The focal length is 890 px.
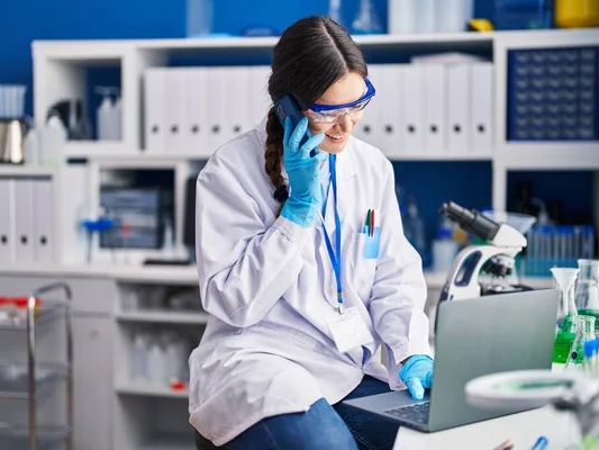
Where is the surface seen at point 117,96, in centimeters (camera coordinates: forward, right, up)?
(381, -78, 55)

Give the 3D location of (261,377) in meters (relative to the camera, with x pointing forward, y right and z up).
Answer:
(1.58, -0.07, -0.27)

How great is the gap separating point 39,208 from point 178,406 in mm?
976

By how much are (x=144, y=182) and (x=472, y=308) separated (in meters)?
2.71

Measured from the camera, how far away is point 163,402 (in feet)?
12.1

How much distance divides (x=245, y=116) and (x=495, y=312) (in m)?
2.21

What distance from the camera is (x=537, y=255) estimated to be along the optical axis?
319 cm

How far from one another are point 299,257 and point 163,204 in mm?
1886

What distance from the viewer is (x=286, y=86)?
1.82m

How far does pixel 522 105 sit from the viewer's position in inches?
125

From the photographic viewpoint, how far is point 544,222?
10.8 ft

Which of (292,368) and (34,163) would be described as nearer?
(292,368)

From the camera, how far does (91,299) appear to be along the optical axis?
10.9 feet

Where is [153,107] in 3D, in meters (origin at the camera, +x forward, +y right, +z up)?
(3.45, -0.57, 0.45)

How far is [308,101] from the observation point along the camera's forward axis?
179cm

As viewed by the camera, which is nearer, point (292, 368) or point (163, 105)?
point (292, 368)

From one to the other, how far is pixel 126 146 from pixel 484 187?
141 cm

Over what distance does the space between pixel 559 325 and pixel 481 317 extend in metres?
0.47

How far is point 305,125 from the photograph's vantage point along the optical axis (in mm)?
1774

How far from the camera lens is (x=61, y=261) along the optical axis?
3.40 meters
